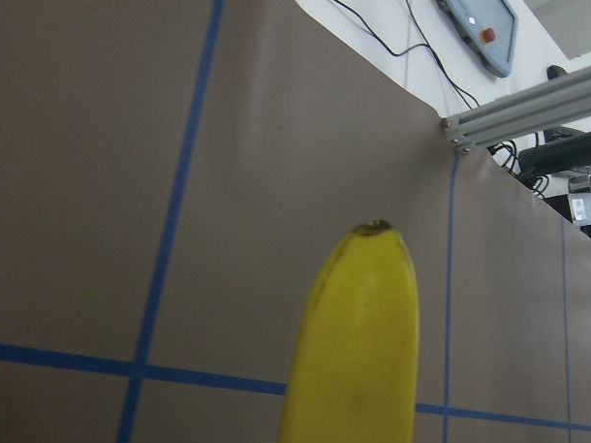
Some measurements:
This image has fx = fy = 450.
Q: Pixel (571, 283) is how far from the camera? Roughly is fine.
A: approximately 35 in
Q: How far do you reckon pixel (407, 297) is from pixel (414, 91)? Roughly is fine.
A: approximately 29 in
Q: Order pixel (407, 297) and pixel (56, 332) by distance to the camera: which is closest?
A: pixel (407, 297)
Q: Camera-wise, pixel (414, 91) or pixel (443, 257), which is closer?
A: pixel (443, 257)
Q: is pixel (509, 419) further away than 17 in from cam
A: yes
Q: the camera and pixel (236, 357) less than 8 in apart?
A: no
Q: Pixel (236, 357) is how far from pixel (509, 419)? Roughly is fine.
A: approximately 19 in
